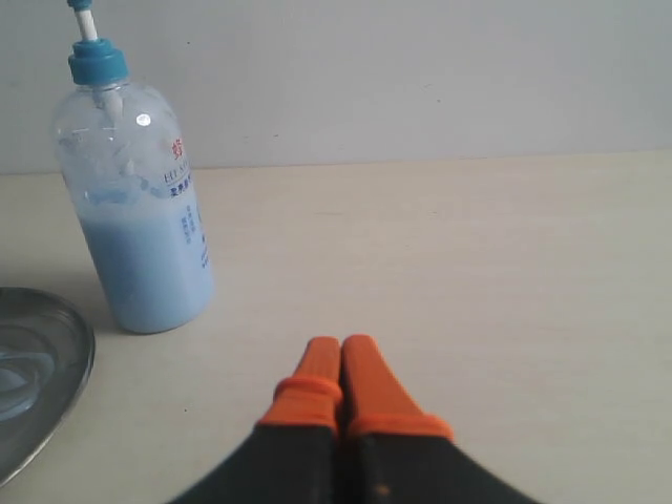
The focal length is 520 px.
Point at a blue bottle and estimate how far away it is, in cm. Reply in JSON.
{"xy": [116, 130], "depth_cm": 34.4}
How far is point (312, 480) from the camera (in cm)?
6.5
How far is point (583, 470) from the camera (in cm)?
30.6
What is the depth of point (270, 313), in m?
0.44
